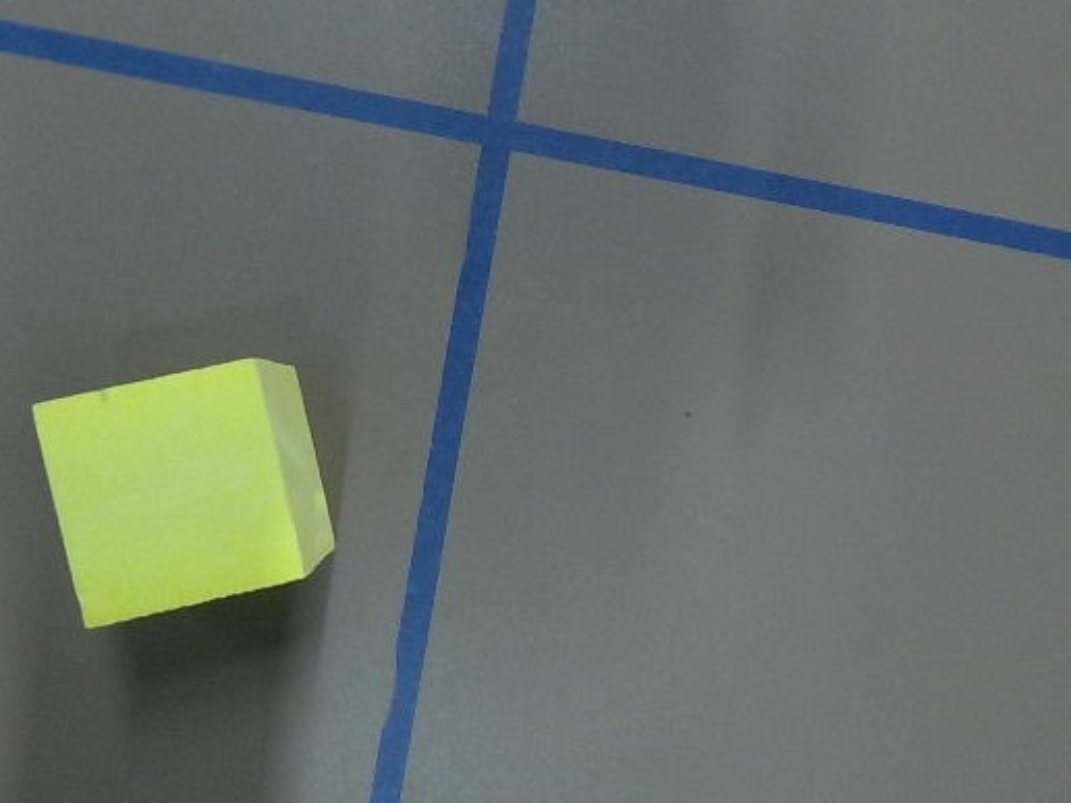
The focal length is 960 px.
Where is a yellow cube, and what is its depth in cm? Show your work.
Position in the image: (185, 482)
Opposite edges: (161, 379), (212, 599)
Size in the image = sqrt((212 - 161)**2 + (599 - 379)**2) = 226 px
Physical size ~ 6.1 cm
Distance from the camera = focal length * physical size / size in the image = 960 * 6.1 / 226 = 25.9 cm
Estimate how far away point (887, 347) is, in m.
0.342
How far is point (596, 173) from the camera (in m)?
0.329
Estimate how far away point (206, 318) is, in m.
0.317
